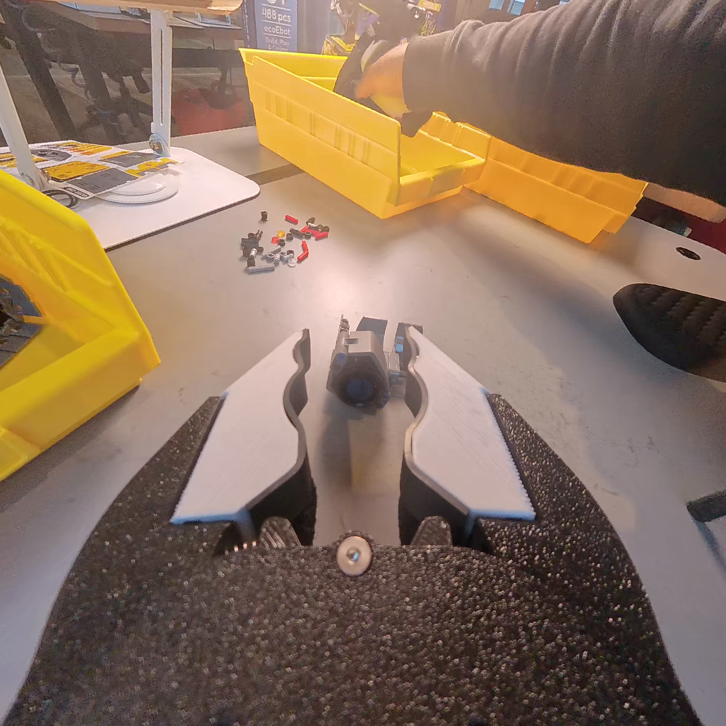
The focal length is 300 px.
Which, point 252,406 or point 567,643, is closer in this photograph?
point 567,643

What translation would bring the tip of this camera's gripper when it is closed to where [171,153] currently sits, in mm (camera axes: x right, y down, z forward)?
(-249, -258, 243)

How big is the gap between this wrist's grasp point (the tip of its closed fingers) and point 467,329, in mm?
161

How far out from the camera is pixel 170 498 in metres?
0.065

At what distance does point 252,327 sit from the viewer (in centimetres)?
23.9

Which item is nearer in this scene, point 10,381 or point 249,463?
point 249,463

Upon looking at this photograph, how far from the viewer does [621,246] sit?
17.90 inches

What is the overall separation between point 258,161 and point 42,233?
37.2 centimetres

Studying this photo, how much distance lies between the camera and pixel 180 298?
24.4cm

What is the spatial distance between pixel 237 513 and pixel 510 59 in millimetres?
419

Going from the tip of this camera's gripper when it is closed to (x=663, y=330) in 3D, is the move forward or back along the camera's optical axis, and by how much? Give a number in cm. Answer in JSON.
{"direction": "forward", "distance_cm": 14.4}

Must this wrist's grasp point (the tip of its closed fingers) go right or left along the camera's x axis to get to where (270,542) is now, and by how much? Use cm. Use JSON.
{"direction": "left", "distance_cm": 1.7}

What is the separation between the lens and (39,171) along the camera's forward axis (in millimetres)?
271

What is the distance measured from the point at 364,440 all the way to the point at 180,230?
0.907 ft

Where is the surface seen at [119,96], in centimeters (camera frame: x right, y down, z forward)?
(-145.3, -159.0, 181.9)

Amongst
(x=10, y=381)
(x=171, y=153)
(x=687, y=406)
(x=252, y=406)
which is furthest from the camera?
(x=171, y=153)

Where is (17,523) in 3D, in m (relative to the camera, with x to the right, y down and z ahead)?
(-0.158, 0.073, 0.140)

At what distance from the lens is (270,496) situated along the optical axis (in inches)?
2.57

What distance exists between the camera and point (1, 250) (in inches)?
6.77

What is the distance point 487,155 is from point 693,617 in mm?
516

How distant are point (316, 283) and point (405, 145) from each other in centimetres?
37.4

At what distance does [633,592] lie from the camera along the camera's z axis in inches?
2.04

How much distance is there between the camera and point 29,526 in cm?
14.0

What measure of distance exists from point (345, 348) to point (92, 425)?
0.491ft

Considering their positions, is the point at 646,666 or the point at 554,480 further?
the point at 554,480

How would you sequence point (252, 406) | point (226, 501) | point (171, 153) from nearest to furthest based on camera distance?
1. point (226, 501)
2. point (252, 406)
3. point (171, 153)

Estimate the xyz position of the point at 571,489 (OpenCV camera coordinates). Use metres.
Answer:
(0.046, 0.028, 0.067)
